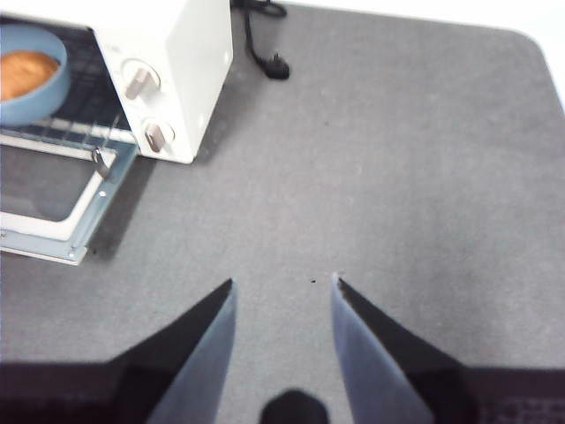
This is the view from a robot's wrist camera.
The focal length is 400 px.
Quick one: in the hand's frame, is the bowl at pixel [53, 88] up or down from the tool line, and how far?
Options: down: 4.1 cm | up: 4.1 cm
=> up: 4.1 cm
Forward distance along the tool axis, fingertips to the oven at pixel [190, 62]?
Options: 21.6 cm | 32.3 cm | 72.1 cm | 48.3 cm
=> 32.3 cm
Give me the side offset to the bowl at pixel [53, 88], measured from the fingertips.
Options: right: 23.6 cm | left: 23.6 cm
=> left: 23.6 cm
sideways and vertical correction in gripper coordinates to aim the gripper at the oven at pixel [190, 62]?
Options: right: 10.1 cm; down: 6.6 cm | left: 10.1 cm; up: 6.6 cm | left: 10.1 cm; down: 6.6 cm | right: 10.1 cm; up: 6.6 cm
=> left: 10.1 cm; up: 6.6 cm
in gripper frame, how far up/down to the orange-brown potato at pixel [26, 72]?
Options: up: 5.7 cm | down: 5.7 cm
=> up: 5.7 cm
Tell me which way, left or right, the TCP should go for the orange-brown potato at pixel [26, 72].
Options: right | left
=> left
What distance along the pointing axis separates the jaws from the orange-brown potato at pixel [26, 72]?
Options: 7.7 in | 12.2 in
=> 12.2 in
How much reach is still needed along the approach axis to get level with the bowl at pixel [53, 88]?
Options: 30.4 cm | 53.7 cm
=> 30.4 cm
